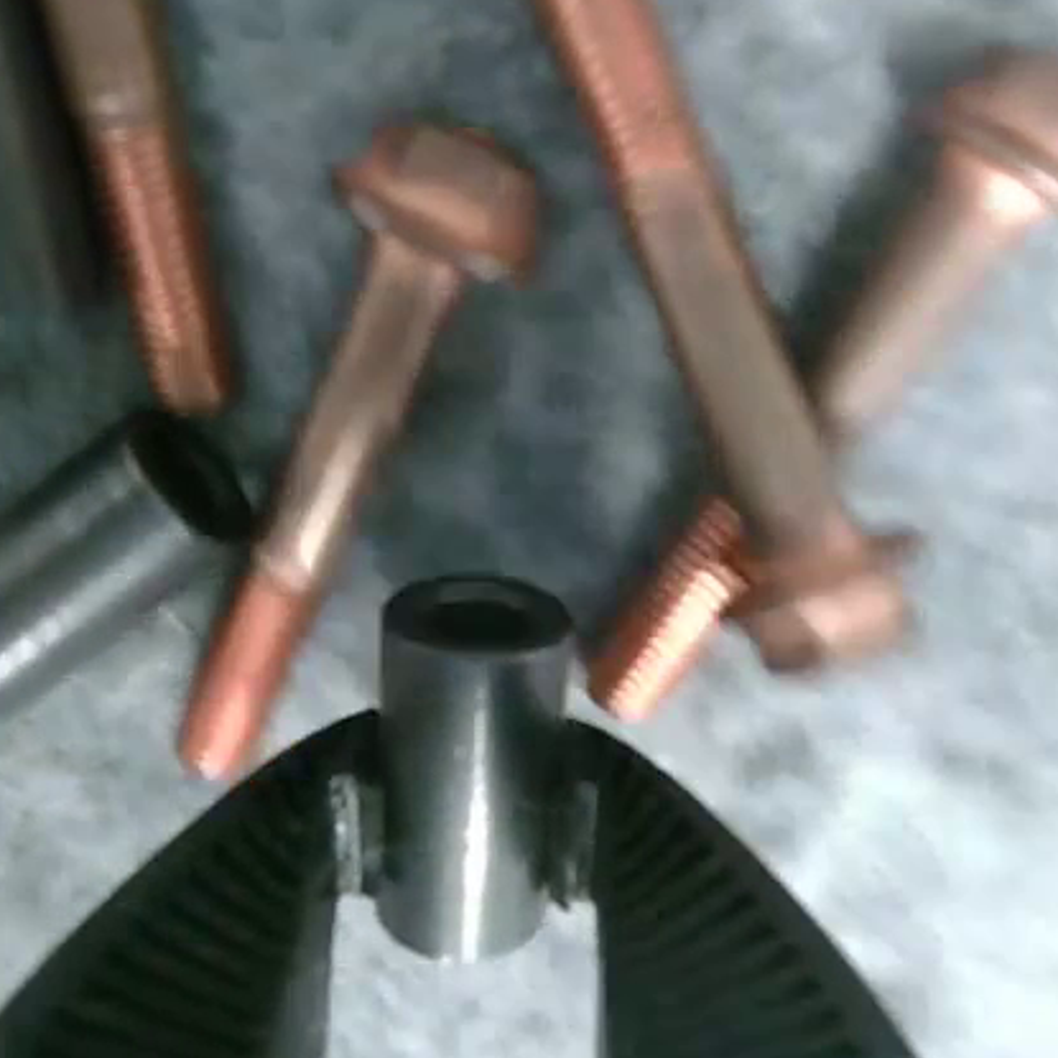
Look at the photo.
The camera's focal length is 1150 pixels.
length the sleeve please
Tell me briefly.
Maybe 1.5 in.
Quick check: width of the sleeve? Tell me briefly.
0.8 in, roughly.
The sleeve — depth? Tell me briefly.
4.2 in or so.
